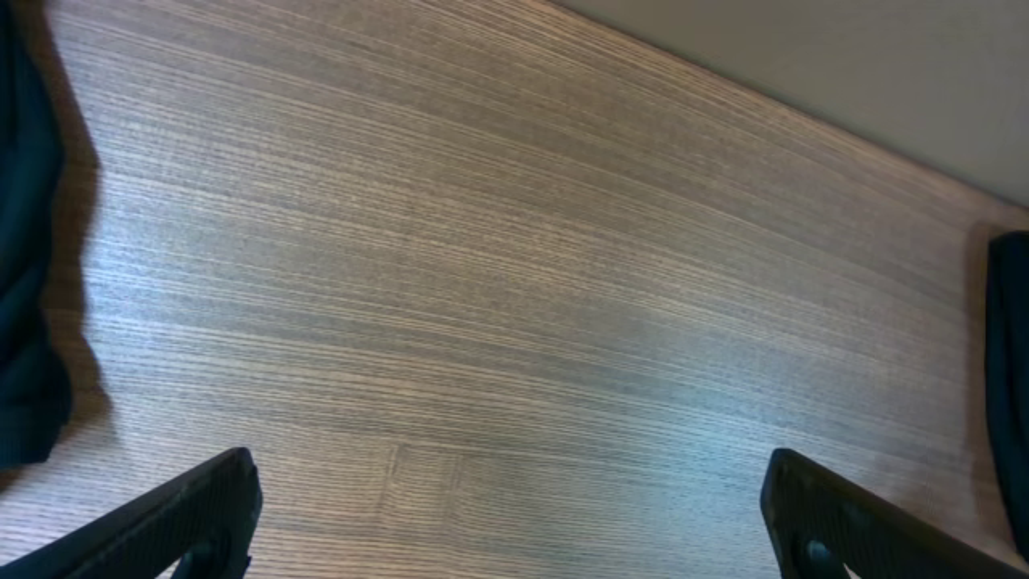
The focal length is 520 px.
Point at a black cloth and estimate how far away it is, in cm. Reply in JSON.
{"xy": [34, 377], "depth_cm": 21.5}
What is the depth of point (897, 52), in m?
0.31
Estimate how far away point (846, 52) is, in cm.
32.0
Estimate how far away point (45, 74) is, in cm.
24.7
